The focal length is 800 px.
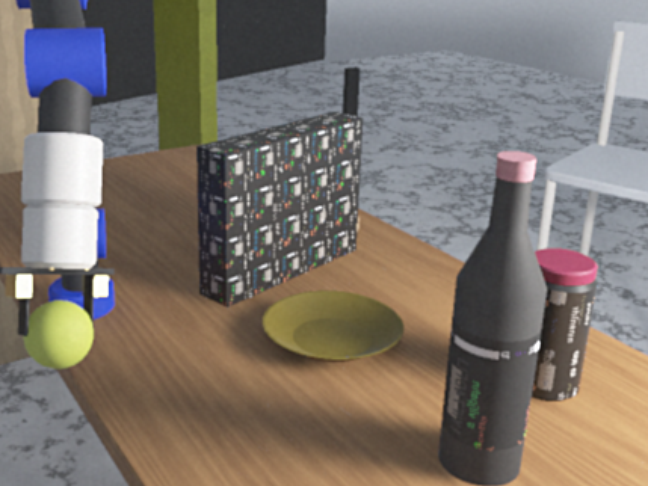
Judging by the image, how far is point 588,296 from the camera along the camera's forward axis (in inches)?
32.69

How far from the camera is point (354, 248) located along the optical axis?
1.226m

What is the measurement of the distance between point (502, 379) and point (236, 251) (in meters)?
0.429

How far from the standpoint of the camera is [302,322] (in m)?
1.005

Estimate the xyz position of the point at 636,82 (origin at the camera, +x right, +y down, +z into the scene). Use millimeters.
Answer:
(959, -497, 2512)

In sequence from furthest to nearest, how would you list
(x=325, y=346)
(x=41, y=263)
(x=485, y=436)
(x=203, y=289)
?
(x=203, y=289) > (x=325, y=346) > (x=485, y=436) > (x=41, y=263)

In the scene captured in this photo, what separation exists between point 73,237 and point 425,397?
1.361ft

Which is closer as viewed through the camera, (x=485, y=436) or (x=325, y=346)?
(x=485, y=436)

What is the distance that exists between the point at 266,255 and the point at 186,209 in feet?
1.142

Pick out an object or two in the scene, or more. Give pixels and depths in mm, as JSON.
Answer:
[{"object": "jar", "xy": [564, 322], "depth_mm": 835}, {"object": "plate", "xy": [333, 325], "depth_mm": 1002}, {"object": "box", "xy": [277, 204], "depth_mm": 1058}, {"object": "bottle", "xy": [494, 338], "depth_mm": 688}]

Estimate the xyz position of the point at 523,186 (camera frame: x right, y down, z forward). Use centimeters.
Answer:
(16.1, -4.6, 66.0)

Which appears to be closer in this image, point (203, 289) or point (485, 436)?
point (485, 436)

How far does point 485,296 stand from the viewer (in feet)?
2.227

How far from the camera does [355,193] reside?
118.9 centimetres

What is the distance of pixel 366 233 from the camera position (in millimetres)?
1299

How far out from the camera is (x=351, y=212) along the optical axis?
1.193m

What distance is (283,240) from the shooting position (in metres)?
1.089

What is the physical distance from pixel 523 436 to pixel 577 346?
0.150 m
